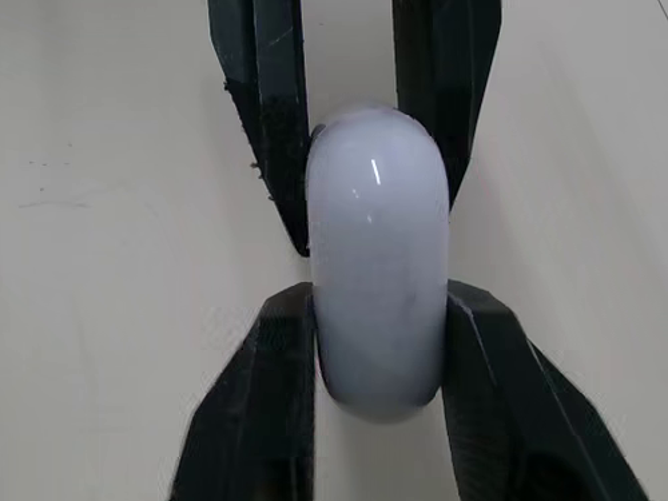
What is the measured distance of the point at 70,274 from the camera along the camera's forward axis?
0.177 meters

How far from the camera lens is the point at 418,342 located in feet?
0.250

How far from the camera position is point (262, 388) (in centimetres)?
6.6

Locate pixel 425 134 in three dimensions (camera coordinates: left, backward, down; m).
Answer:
(-0.014, -0.076, -0.017)

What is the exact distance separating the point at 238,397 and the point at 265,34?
2.23 inches

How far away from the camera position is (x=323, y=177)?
7.4 cm

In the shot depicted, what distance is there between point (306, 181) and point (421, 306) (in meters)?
0.027

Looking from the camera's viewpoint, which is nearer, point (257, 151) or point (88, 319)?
point (257, 151)

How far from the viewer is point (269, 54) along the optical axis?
8.4 centimetres

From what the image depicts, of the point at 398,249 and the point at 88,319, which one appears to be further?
the point at 88,319

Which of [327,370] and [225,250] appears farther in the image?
[225,250]

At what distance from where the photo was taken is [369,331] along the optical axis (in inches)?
2.93

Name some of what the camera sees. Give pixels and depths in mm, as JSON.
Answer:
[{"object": "case", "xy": [377, 229], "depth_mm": 72}]

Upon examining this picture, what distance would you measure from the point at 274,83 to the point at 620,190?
20.2 centimetres

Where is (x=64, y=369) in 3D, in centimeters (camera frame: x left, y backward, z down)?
(8.8, -16.7, 3.9)

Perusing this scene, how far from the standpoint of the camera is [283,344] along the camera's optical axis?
0.237ft

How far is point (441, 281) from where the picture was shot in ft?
0.256
